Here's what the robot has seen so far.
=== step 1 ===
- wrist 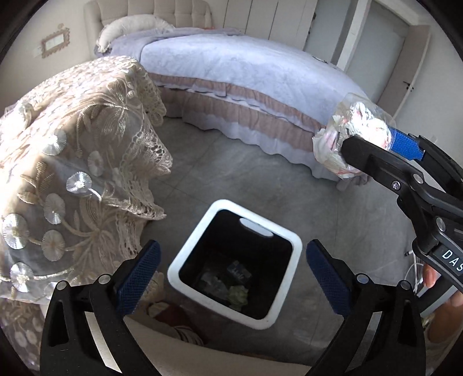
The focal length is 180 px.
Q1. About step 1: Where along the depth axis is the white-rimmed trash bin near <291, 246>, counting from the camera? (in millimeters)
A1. That's 342 millimetres.

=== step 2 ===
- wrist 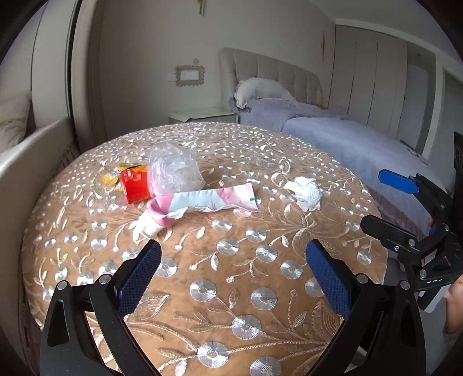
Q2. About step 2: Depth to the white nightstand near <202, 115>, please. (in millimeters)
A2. It's roughly 1249 millimetres from the lens.

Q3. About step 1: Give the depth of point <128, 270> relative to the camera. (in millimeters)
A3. Looks like 72 millimetres.

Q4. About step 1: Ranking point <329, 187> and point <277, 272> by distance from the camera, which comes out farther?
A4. Point <329, 187>, I'd say.

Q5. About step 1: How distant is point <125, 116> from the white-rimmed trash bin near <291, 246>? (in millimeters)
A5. Close to 359 millimetres.

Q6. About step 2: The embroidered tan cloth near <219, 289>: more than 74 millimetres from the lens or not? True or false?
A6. True.

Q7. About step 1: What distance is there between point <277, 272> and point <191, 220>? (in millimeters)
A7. Around 401 millimetres, point to point.

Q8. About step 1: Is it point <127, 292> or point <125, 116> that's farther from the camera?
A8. That would be point <125, 116>.

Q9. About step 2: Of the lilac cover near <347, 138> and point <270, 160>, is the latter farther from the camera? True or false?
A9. False.

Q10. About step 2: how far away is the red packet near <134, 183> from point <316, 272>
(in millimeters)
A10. Straight line: 231 millimetres.

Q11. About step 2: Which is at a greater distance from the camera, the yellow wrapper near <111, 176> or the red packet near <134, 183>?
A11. The yellow wrapper is more distant.

